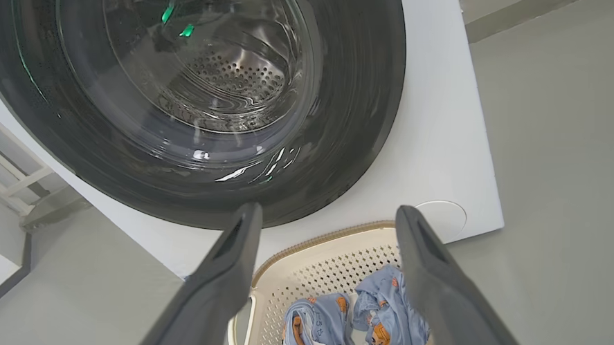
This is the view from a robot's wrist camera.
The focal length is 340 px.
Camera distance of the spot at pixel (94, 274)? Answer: 107 cm.
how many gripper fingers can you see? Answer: two fingers
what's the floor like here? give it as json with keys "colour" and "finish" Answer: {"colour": "grey", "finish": "smooth and plain"}
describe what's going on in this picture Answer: a gripper is pointed at the front of a white washing machine with a big dark round door. below it there's a laundry basket with some blue and orange patterned fabric inside. it all sits on a plain grey floor.
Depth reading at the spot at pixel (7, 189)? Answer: I'd say 166 cm.
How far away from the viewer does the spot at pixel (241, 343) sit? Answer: Maybe 48 cm.
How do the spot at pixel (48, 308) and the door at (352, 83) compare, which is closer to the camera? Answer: The door at (352, 83) is closer to the camera.
